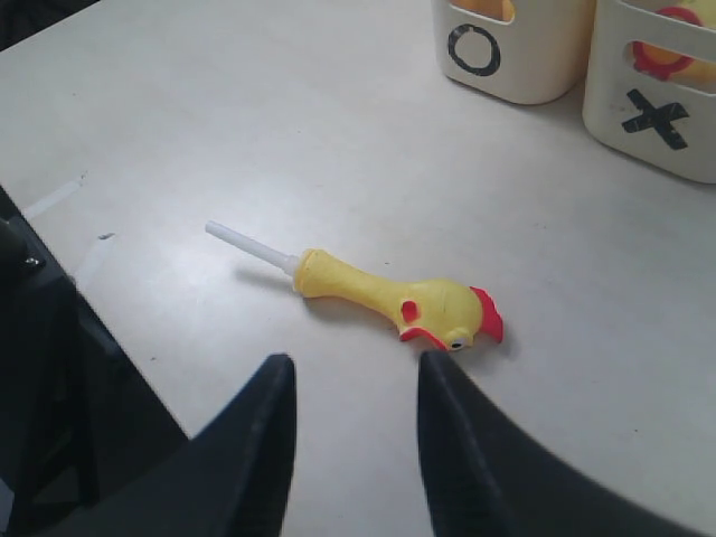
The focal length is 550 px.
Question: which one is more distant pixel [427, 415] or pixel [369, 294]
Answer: pixel [369, 294]

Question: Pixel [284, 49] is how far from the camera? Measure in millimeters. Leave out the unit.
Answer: 706

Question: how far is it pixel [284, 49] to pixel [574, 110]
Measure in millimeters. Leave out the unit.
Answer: 363

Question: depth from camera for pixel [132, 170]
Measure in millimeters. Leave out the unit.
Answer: 601

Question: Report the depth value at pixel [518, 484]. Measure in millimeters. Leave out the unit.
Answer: 69

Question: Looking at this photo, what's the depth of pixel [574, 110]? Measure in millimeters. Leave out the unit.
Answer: 554

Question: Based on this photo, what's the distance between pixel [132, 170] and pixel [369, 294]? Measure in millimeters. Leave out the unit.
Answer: 331

